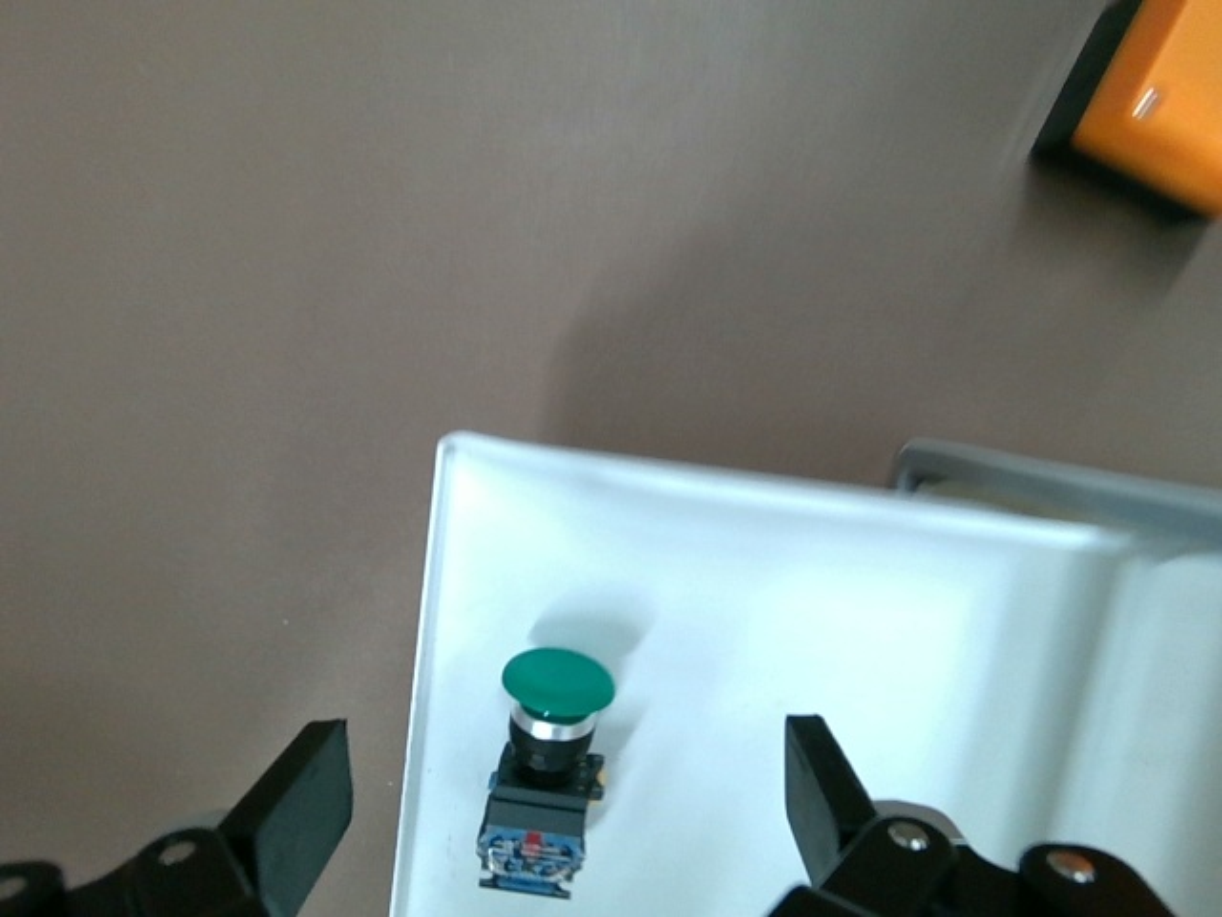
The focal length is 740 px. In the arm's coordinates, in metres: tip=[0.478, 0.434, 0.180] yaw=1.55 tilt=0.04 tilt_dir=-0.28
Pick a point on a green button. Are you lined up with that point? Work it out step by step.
Green button: pixel (562, 686)
Spot straight below the gripper: (584, 588)
Offset right in the image ≈ -0.007 m
Offset up in the image ≈ -0.026 m
Image right, in the arm's axes = (cos(yaw), sin(yaw)) = (cos(1.55), sin(1.55)) = (0.021, 1.000)
Image up, in the arm's axes = (-sin(yaw), cos(yaw)) = (-1.000, 0.021)
Move = offset right × image right + offset up × image up = -0.007 × (0.021, 1.000) + (-0.026) × (-1.000, 0.021) = (0.026, -0.008) m
New position = tip + move = (0.478, 0.434) + (0.026, -0.008) = (0.504, 0.426) m
Distance to move = √(0.026² + (-0.008)²) = 0.027 m
Lined up (within 0.02 m)? 0.027 ≥ 0.02, so no
